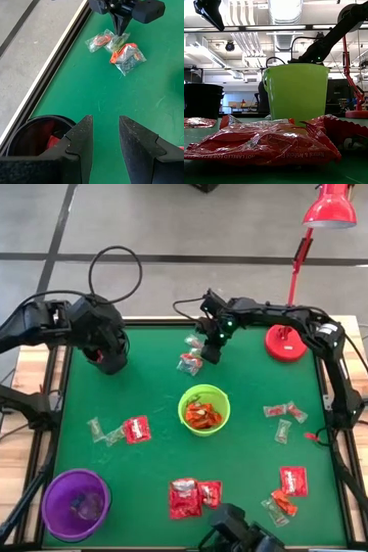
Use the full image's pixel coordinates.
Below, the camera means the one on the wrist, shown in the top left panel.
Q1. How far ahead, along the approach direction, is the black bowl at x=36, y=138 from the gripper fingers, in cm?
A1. 21.0 cm

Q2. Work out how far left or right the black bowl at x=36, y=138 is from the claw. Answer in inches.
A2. 5.1 in to the left

